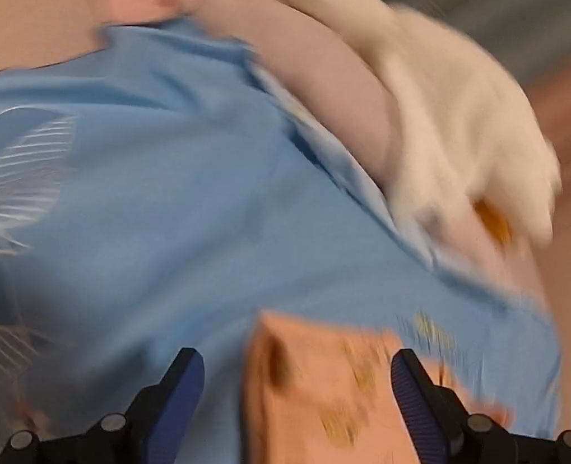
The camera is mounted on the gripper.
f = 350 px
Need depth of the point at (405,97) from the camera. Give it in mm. 396 millimetres
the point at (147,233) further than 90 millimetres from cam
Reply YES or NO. YES
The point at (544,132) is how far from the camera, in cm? 103.2 centimetres
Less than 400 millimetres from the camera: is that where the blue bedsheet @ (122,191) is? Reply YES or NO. YES
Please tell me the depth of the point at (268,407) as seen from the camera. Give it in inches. 6.7 inches
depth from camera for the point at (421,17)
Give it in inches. 16.9 inches
